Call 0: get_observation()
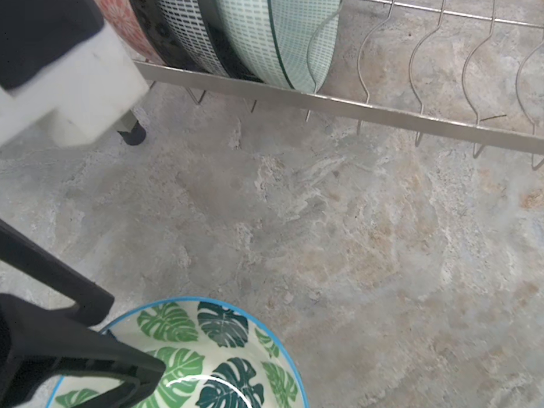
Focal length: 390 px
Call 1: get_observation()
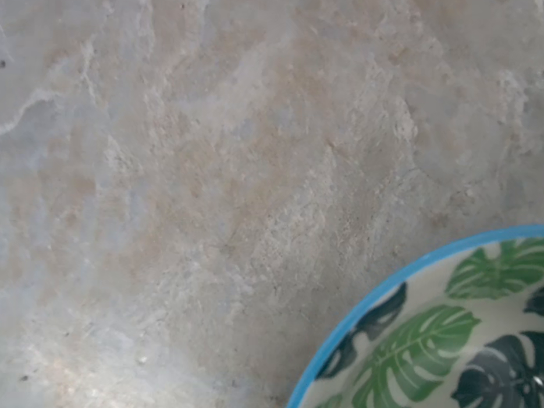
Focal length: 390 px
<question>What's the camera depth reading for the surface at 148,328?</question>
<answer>13.3 cm</answer>
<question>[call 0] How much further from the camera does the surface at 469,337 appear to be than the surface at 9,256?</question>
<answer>5.3 cm</answer>
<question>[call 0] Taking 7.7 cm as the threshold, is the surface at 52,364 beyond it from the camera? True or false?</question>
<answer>true</answer>
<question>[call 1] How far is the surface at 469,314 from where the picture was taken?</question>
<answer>10.8 cm</answer>
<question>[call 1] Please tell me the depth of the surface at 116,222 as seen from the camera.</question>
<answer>13.8 cm</answer>
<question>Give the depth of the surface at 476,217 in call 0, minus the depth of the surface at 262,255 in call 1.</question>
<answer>11.5 cm</answer>
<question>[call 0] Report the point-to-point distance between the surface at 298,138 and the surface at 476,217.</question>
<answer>13.8 cm</answer>
